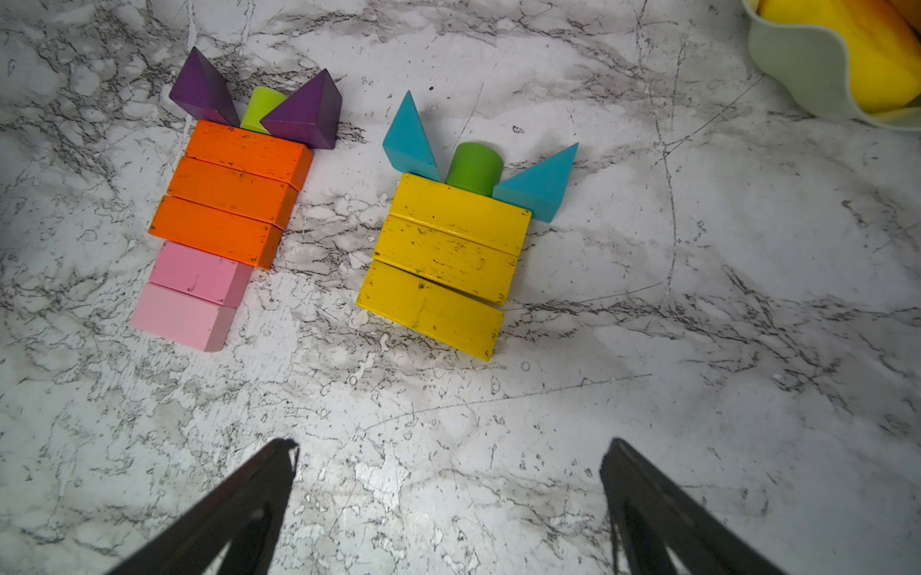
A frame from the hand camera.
- Is the green stub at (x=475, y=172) too wide for the fingers, given they open to 1.9 cm? (Y/N)
- Y
- Relative to where the yellow bar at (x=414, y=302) is in the frame, is the green stub up or down?
- up
- is a 5 cm opening between the fingers wide enough for the yellow bar? (Y/N)
- Y
